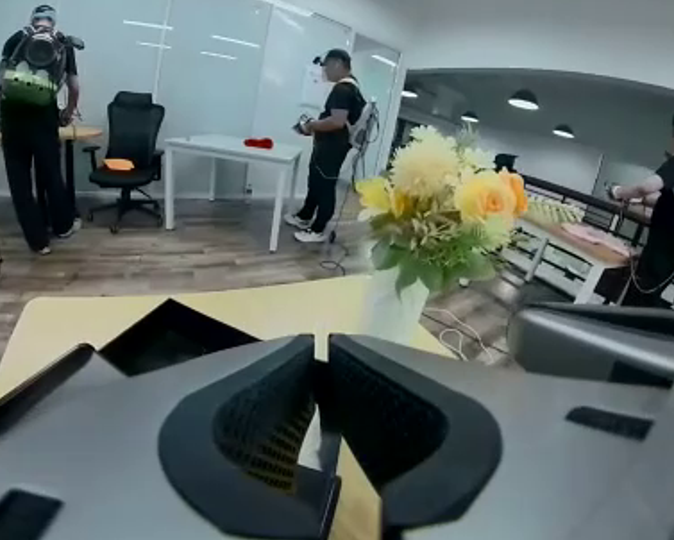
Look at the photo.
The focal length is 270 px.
Which is further into the scene, the box @ (176,337) or the spot at pixel (238,170)? Answer in JSON.
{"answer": "spot at pixel (238,170)"}
Kindly provide the distance between the spot at pixel (120,261) and the box @ (176,337). I need it in meters. Answer in JSON.
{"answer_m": 1.64}
Which one is closer up, the spot at pixel (120,261) or the spot at pixel (224,79)? Answer in JSON.
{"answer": "spot at pixel (120,261)"}
From this vantage point, how far off is the spot at pixel (297,6) (meters)? Answer in JSON.
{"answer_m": 2.05}
How distant is the spot at pixel (301,217) from the spot at pixel (238,170) (meters)? Answer in JSON.
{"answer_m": 0.99}
Depth of the spot at pixel (301,217) from the viewer (meters)? Answer in JSON.
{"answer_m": 2.52}
What is the distance between the camera and the spot at pixel (142,219) (meters)? Answer in JSON.
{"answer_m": 1.97}
